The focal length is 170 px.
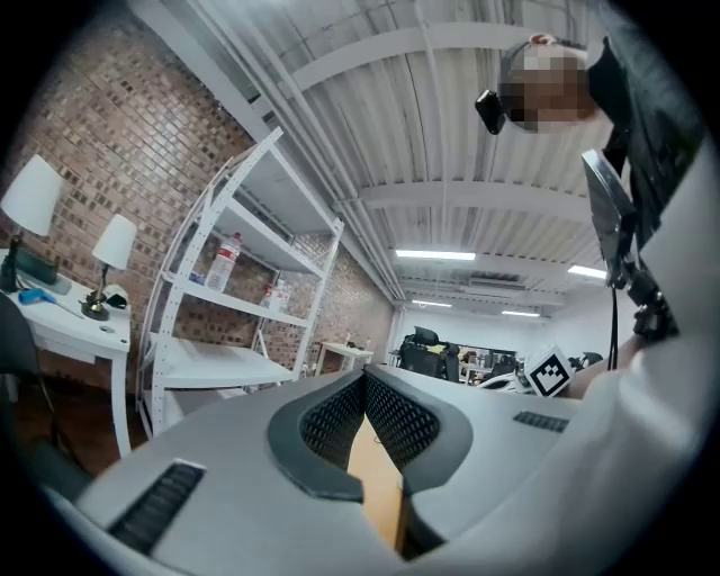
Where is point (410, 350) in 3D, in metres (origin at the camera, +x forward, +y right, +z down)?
(1.373, 0.404, 0.545)

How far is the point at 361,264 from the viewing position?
324.7 centimetres

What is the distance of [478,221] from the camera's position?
2.098 metres

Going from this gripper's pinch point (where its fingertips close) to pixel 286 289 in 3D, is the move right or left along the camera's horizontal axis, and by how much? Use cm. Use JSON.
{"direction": "left", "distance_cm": 58.3}

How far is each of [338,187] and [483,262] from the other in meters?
2.800

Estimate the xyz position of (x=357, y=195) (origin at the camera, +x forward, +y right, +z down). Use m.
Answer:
(1.838, -0.065, -1.071)

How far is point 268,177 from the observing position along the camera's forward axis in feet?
3.034

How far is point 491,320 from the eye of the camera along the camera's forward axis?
13.038 feet

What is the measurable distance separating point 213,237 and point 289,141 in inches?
49.42

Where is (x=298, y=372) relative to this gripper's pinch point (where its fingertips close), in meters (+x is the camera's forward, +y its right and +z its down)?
(1.071, -0.501, 0.611)

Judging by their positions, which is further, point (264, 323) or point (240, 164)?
point (264, 323)

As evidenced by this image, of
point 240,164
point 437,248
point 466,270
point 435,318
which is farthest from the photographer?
point 435,318

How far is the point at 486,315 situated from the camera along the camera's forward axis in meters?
4.056

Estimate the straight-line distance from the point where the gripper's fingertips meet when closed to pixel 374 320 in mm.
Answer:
4195

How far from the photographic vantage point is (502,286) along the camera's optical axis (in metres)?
3.151

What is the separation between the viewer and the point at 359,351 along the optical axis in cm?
252.7

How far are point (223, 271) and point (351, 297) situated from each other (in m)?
2.428

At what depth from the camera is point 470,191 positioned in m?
1.563

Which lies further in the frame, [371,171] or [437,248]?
[437,248]

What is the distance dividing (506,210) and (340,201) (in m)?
2.243

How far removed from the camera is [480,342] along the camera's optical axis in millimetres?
3920

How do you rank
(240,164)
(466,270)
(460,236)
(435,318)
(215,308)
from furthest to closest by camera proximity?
(435,318), (466,270), (460,236), (215,308), (240,164)

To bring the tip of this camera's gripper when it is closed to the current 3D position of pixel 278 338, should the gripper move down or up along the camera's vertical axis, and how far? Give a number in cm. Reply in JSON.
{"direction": "down", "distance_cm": 50.0}

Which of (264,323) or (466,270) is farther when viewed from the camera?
(466,270)

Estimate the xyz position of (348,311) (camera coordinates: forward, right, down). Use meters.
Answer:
(2.997, -0.259, 0.433)

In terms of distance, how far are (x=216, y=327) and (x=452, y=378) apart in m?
2.331

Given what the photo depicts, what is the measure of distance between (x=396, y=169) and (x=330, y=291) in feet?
6.110
